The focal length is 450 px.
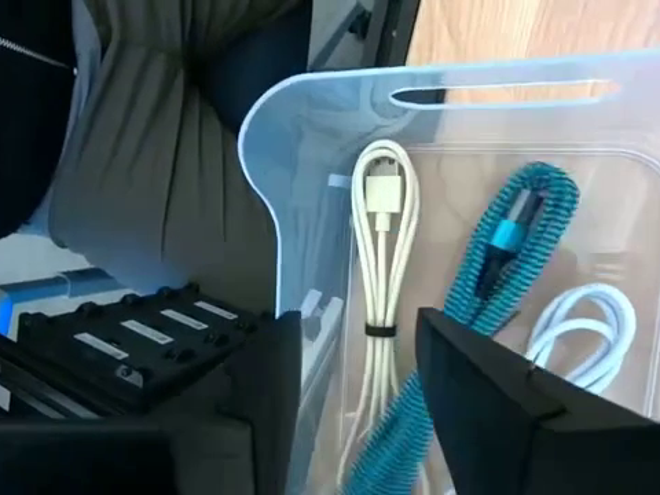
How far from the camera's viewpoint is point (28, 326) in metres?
0.306

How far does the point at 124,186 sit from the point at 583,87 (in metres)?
0.424

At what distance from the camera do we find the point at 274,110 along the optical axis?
125 mm

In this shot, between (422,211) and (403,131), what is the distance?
3.4 centimetres

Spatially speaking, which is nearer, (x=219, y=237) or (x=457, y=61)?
(x=457, y=61)

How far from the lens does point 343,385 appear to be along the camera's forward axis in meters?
0.207

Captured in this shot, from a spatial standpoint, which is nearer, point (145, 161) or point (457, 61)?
point (457, 61)

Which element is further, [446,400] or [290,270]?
[290,270]

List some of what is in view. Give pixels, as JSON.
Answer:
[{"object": "teal braided cable", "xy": [498, 268]}, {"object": "white cable", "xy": [380, 261]}, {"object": "clear plastic bin", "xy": [326, 125]}]

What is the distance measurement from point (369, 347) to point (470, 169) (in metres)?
0.086

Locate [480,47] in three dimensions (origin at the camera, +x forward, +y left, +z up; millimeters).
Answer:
(175, -58, 78)

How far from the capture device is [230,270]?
17.67 inches

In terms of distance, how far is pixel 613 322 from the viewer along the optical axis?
15.6cm

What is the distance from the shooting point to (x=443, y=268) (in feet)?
0.615

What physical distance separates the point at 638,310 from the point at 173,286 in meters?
0.401

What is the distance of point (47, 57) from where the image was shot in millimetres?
432

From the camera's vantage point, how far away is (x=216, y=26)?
479mm

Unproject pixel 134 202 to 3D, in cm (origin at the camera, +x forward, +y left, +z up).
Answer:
(45.4, 20.4, 4.6)
